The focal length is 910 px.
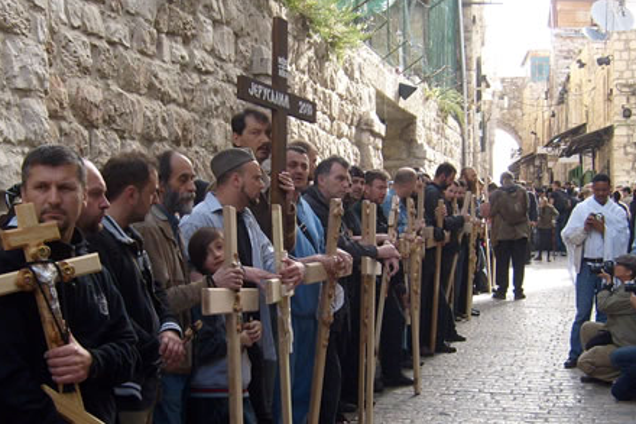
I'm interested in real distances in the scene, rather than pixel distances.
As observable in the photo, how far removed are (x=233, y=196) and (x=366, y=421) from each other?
1974mm

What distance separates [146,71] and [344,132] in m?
5.42

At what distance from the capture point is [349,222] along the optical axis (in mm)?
7233

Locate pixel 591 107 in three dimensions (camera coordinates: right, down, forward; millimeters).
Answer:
(10537, -3992, 35525)

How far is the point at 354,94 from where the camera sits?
12.3 metres

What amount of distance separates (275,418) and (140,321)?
1899 mm

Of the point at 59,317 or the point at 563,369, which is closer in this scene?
the point at 59,317

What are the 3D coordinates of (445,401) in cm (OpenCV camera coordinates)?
(105, 155, 742)

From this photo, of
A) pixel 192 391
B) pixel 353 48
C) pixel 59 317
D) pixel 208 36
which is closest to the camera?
pixel 59 317

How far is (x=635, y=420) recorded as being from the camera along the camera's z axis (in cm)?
688

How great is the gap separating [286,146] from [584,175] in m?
34.8

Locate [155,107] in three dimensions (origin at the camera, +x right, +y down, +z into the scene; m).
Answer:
(-1.22, -0.78, 6.79)

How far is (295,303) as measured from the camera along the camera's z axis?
210 inches

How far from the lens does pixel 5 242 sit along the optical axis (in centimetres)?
254

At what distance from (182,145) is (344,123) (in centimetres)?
485

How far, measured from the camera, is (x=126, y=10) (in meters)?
6.43

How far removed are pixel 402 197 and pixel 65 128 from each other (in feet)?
13.1

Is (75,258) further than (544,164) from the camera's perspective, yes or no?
No

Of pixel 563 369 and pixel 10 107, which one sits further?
pixel 563 369

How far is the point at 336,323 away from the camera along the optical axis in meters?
5.71

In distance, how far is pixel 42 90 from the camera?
5310 mm

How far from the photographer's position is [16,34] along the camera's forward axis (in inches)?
202

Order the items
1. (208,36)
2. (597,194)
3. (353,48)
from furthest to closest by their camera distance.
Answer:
(353,48) > (597,194) > (208,36)
